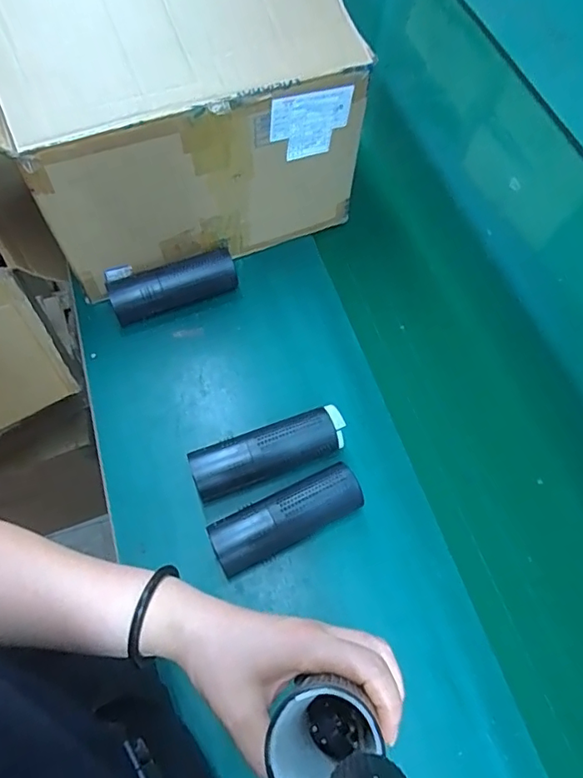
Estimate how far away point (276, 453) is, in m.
0.575
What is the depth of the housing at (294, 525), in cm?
56.9
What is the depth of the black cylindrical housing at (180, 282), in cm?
70.3
